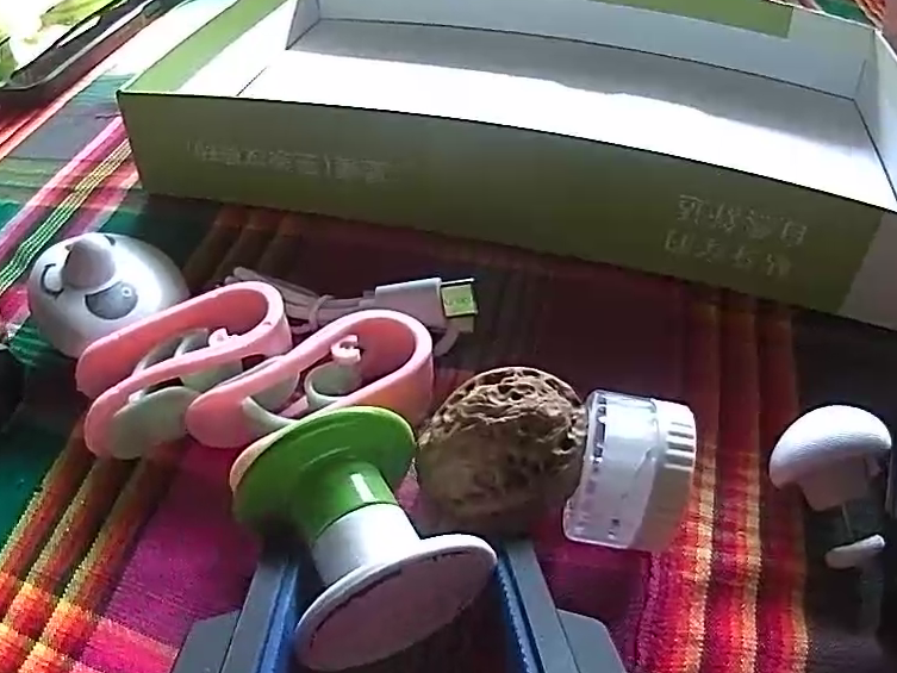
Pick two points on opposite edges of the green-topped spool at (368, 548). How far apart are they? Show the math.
Physical span ≈ 4.0 cm
Edge pixels: (304, 419), (415, 642)
Span in the image = sqrt((415 - 304)^2 + (642 - 419)^2) = 249 px
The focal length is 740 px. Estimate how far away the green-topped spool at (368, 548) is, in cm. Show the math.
Distance from the camera = focal length * physical span / span in the image = 740 * 4.0 / 249 = 11.9 cm
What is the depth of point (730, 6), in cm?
24.0
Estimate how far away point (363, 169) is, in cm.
18.4
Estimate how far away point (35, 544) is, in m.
0.138
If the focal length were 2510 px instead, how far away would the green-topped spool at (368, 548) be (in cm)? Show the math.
Distance from the camera = focal length * physical span / span in the image = 2510 * 4.0 / 249 = 40.3 cm
